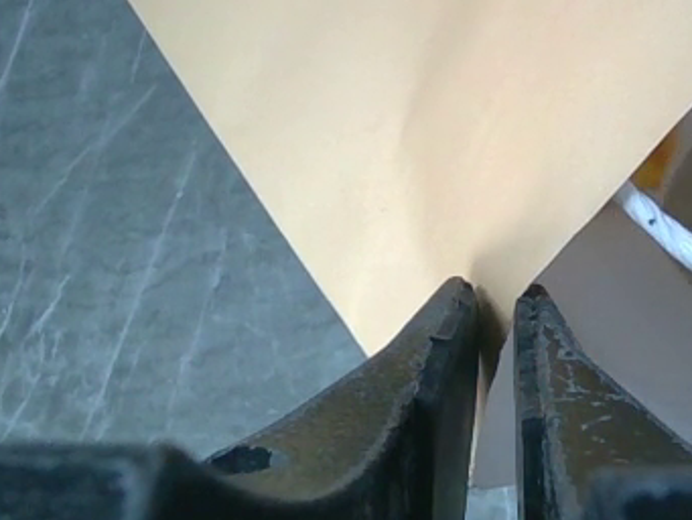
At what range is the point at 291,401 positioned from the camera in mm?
397

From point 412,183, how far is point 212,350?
0.27 m

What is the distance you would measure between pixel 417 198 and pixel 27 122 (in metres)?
0.36

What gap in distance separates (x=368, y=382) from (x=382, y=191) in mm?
73

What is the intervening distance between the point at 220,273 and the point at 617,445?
1.145 feet

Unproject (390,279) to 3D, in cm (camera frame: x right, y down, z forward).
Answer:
(0.9, 0.3, 16.0)

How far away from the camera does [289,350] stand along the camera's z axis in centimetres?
39.7

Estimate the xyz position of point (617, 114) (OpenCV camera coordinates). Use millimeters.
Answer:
(41, -22, 126)

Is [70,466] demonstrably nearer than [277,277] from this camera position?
Yes

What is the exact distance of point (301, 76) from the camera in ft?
0.60

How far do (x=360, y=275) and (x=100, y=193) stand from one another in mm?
310

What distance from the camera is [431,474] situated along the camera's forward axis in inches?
2.81

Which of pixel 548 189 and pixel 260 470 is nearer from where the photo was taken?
pixel 260 470

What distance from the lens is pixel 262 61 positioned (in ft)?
0.63

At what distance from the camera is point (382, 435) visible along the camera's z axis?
8.2 cm

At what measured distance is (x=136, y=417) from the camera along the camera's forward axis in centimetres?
44.2

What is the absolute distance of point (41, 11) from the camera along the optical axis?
0.47 meters

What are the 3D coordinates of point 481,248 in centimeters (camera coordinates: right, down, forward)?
(2.2, -0.2, 14.1)

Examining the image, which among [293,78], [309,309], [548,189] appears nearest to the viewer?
[548,189]

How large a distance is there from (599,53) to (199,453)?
33.2 centimetres

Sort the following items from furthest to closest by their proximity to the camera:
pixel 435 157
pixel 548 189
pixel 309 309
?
pixel 309 309, pixel 435 157, pixel 548 189

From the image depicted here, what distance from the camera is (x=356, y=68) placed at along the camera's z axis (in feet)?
0.57

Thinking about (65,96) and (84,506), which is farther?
(65,96)
